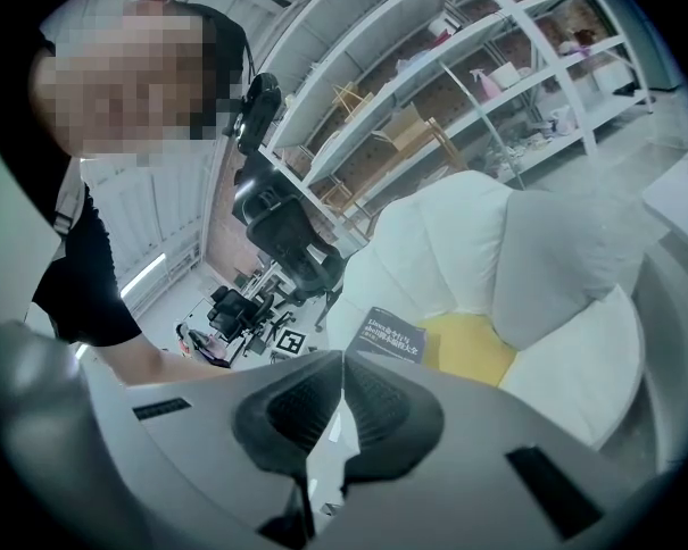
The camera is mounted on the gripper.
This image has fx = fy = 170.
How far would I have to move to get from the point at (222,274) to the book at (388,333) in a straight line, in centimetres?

525.6 centimetres.

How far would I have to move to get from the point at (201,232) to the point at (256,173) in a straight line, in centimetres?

285.3 centimetres.

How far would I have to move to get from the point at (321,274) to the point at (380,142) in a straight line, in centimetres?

134.8 centimetres.

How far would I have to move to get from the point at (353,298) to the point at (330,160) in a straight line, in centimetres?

107.7 centimetres.

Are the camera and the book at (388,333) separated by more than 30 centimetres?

Yes.

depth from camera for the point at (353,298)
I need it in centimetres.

65.8 centimetres.

